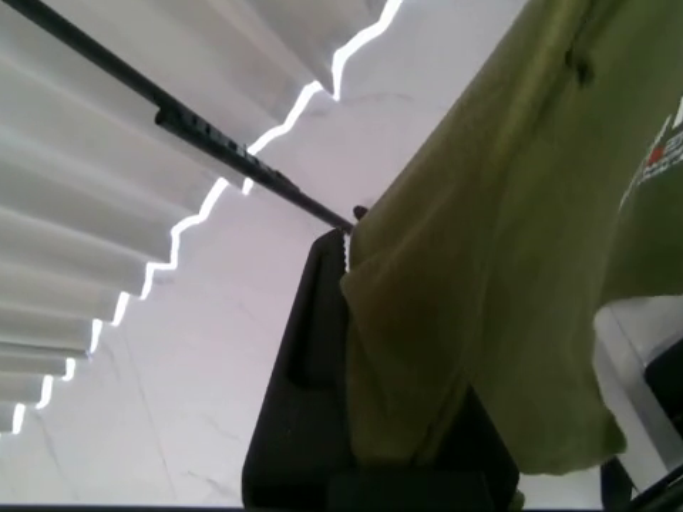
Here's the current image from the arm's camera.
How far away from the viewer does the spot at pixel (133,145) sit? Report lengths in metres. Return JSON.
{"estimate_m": 1.28}

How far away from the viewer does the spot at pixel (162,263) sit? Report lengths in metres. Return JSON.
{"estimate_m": 1.60}

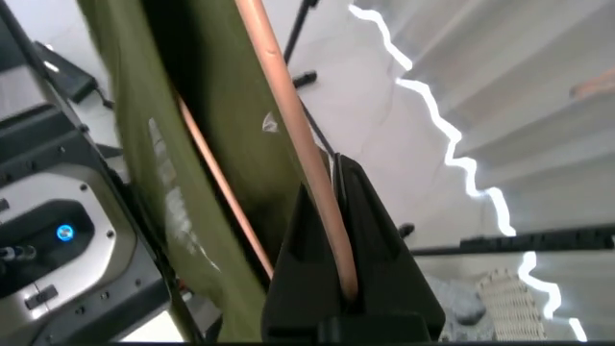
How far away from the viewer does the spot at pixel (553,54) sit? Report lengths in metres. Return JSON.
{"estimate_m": 0.95}

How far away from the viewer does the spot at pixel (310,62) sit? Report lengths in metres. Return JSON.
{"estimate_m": 1.31}

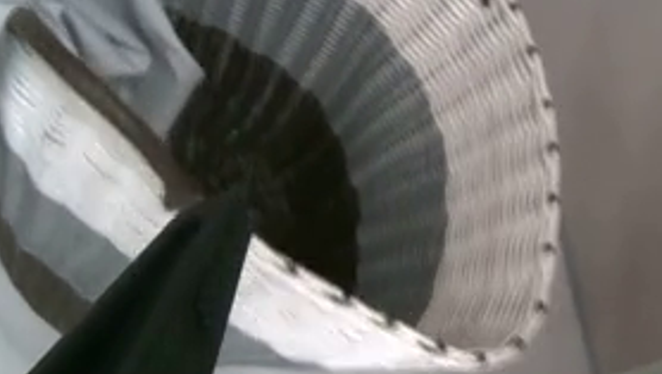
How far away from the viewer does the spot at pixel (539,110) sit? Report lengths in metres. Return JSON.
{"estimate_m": 0.60}

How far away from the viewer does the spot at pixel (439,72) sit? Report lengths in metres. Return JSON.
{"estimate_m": 0.70}

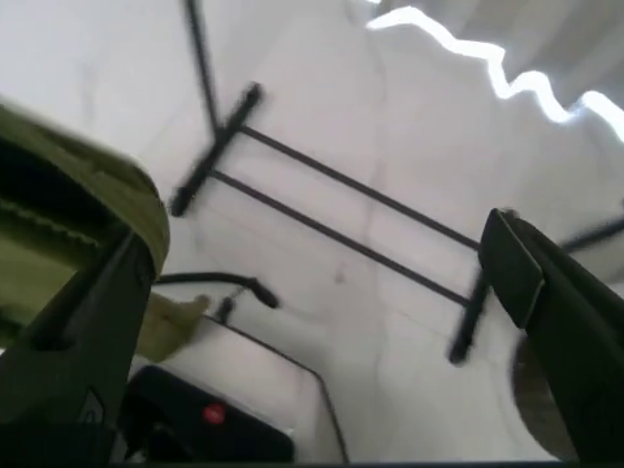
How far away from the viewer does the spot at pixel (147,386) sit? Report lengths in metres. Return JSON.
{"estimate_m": 0.64}

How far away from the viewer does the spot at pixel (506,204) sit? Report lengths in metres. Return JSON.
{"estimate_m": 1.09}

